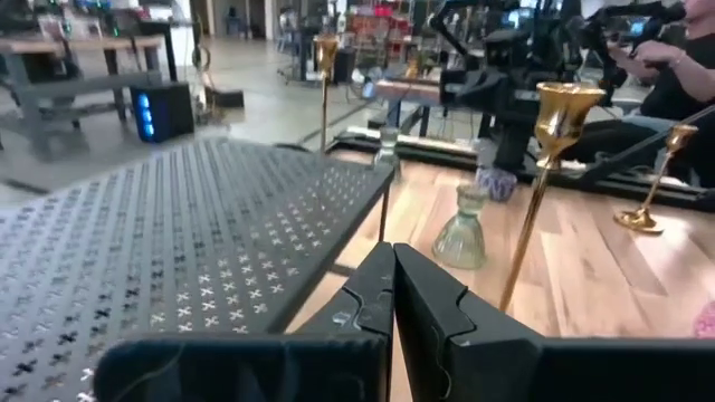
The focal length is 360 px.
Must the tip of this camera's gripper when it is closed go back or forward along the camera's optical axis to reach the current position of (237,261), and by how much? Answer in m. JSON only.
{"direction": "forward", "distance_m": 0.097}

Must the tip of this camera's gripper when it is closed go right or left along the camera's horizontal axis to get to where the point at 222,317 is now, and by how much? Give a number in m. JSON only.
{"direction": "left", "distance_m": 0.074}

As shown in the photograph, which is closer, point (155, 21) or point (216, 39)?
point (155, 21)

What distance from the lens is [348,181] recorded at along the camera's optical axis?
1.052 ft

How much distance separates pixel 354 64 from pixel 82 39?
316.2 centimetres

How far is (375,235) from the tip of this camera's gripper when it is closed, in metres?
0.40

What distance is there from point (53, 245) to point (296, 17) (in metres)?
5.51

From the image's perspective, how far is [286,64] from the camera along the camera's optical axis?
523.2 centimetres

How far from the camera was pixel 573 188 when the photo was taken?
27.53 inches

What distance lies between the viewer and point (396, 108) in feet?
5.79

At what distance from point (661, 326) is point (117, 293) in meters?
0.49

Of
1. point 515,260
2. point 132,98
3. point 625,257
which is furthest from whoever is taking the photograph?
point 132,98

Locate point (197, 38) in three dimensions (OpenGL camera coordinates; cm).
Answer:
(-198.1, 201.6, -436.8)

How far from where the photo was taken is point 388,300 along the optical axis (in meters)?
0.07

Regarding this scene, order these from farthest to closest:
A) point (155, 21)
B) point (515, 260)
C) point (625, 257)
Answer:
point (155, 21) → point (625, 257) → point (515, 260)

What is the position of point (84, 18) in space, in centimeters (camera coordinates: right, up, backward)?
(-241.3, 162.6, -313.4)

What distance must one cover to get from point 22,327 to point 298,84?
5.52 metres

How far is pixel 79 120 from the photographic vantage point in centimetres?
353.3

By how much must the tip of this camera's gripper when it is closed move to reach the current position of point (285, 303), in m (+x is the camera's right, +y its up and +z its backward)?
(-0.047, -0.030, -0.070)

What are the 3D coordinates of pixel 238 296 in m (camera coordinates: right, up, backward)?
(-0.061, -0.046, -0.181)

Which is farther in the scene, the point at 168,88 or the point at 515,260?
the point at 168,88

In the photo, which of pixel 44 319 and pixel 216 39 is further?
pixel 216 39

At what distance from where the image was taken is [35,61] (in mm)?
2680

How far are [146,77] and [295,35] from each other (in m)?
2.33

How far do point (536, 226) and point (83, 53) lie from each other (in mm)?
4114

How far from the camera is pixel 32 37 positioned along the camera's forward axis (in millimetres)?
2699

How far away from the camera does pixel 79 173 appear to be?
8.242 ft
